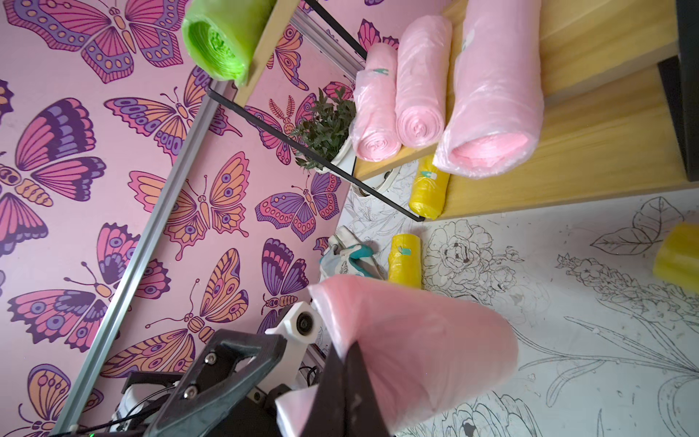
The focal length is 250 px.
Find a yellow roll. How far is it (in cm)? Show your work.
Location: (428, 196)
Edge pixels: (413, 183), (446, 189)
Span in pixels = √((446 - 413)² + (189 - 183)²) = 34 px
Actual span ≈ 5.3 cm
Depth = focal length · actual span / span in pixels = 250 · 5.3 / 34 = 39.0 cm
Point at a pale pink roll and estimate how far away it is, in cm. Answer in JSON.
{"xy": [426, 40], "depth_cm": 24.6}
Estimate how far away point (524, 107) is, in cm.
15.0
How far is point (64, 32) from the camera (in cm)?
45.2
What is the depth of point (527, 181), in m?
0.320
